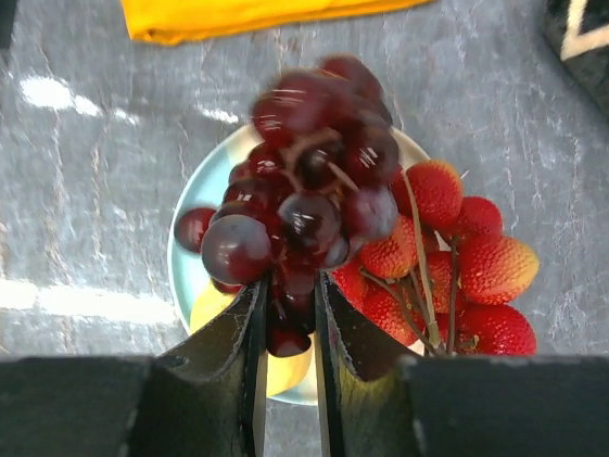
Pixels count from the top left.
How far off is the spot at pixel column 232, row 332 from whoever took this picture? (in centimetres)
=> I'd say 9.3 cm.
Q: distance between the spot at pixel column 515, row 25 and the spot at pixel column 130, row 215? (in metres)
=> Looks like 0.323 m.
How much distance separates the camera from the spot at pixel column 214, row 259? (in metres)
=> The depth is 0.120 m.
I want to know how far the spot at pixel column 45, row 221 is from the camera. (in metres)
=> Around 0.280 m.
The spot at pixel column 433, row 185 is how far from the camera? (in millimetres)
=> 234 mm from the camera.
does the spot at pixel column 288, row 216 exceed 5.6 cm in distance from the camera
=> Yes
